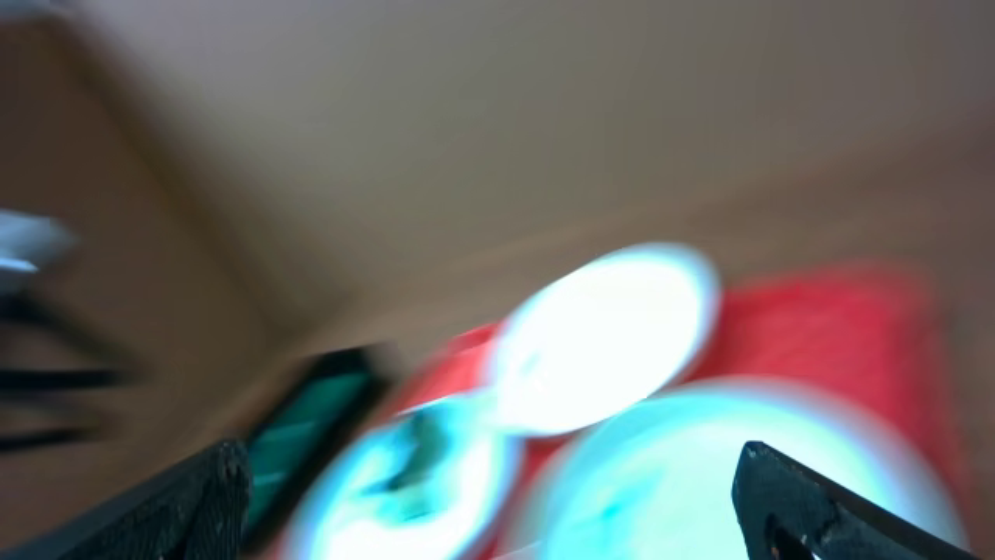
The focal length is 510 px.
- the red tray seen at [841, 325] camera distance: 31.8 cm
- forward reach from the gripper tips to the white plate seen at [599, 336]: 30.1 cm
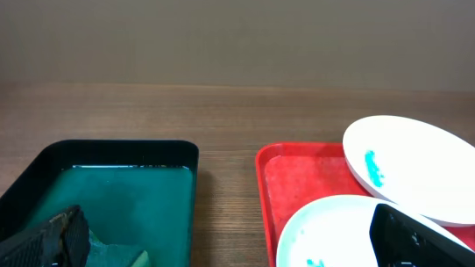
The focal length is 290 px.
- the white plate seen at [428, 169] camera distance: 37.5 cm
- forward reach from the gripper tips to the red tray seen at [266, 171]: 23.2 cm
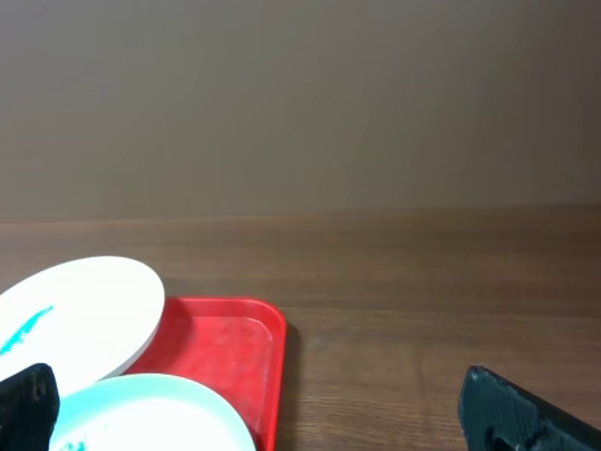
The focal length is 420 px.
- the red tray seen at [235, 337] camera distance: 38.3 cm
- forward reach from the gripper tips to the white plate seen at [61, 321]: 26.6 cm
